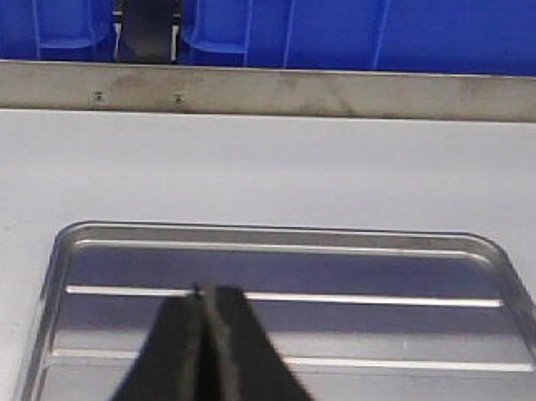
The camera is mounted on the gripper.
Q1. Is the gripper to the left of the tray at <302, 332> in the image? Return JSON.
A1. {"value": true}

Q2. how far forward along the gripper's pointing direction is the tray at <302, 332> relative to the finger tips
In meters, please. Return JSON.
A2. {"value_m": 0.229}

